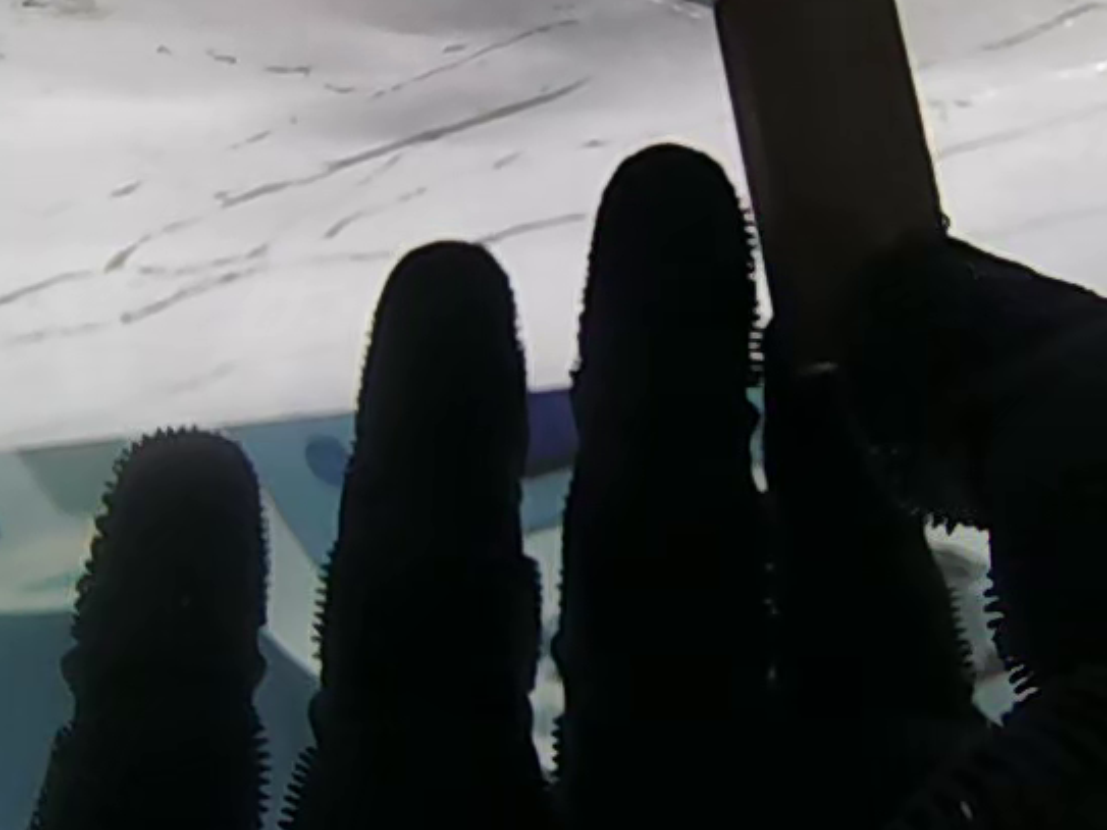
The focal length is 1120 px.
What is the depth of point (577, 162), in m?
0.17
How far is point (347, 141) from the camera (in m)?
0.15
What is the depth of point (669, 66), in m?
0.14
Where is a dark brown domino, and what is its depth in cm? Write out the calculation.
Pixel: (824, 121)
Endpoints: (747, 179), (927, 142)
Apparent size = sqrt((927 - 747)^2 + (179 - 142)^2) = 184 px
Real size: about 1.9 cm
Depth = focal length * real size / apparent size = 1120 * 1.9 / 184 = 11.6 cm
